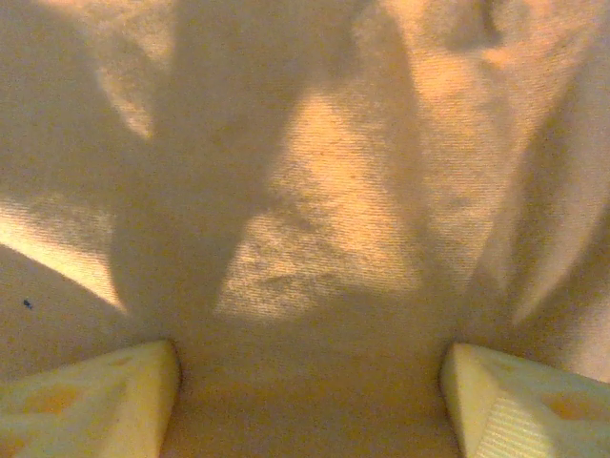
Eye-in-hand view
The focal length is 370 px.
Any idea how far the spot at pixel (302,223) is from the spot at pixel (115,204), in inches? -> 1.7 in.
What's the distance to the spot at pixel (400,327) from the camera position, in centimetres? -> 8.4 cm.
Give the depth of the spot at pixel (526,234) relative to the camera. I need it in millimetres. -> 81 mm.
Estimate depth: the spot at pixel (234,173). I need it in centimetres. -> 8.3 cm.
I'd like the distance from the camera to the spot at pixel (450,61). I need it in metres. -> 0.082 m.
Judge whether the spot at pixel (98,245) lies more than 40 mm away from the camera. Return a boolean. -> True
